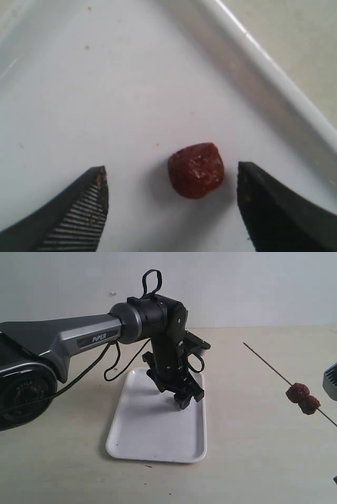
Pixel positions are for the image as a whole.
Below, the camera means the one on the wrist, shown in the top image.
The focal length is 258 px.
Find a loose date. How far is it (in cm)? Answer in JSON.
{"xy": [195, 170], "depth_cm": 11.1}
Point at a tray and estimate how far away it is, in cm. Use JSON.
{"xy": [253, 52], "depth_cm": 11.6}
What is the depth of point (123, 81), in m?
0.125
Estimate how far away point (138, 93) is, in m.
0.126
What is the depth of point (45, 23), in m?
0.121
